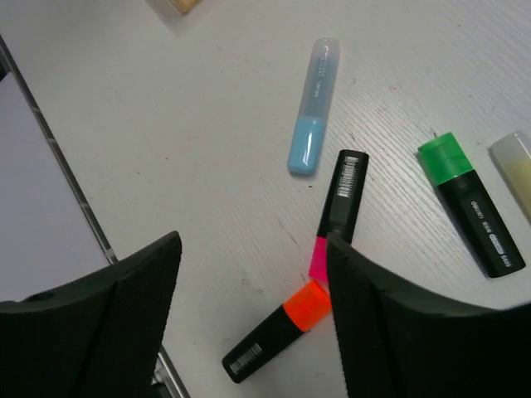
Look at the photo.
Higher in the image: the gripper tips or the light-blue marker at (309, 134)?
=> The light-blue marker at (309, 134).
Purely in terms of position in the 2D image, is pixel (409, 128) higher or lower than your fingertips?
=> Higher.
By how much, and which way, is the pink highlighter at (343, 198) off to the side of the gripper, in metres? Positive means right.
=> 0.066
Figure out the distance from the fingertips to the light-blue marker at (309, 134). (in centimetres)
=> 14.2
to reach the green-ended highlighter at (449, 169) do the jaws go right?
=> Yep.
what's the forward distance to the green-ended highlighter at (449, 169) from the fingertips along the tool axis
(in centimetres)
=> 8.4
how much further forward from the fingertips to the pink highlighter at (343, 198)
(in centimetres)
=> 8.1
